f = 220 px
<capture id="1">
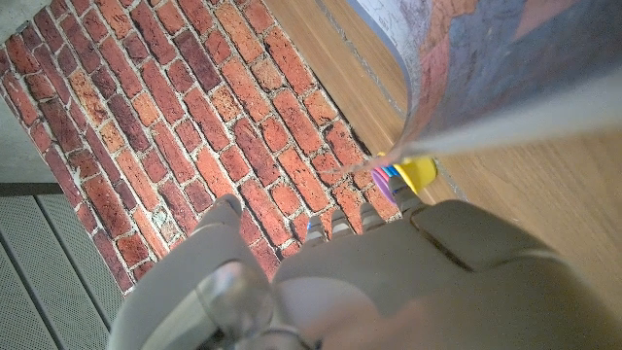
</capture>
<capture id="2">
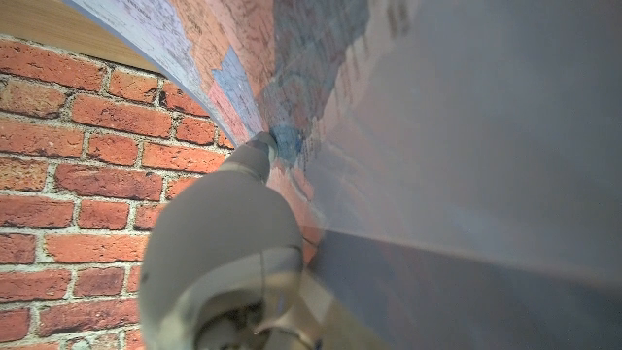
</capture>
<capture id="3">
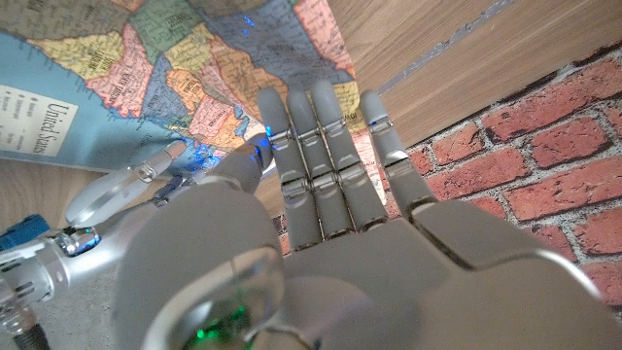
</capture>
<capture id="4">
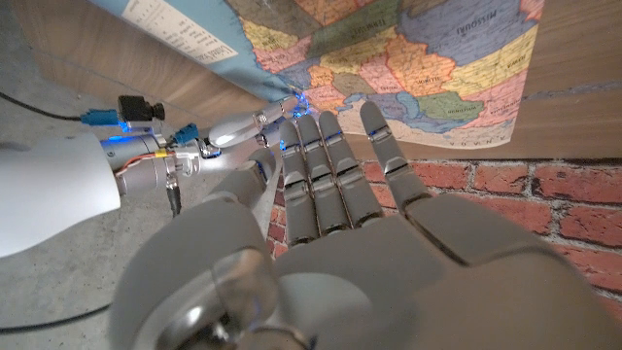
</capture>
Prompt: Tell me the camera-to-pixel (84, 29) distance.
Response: 32.6 cm

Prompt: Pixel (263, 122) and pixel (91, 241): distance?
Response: 71.0 cm

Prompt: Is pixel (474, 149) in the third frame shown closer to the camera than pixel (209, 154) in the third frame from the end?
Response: yes

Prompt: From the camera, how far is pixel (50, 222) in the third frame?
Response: 38.2 cm

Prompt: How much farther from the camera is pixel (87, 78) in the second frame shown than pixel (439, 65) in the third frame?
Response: 17.8 cm

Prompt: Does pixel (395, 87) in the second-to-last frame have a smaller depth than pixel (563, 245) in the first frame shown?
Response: no

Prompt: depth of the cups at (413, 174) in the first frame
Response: 31.6 cm

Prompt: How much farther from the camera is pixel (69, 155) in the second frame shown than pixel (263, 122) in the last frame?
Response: 17.6 cm

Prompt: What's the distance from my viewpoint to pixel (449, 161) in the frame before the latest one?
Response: 46.8 cm

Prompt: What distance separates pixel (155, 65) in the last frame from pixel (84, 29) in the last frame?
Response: 9.2 cm

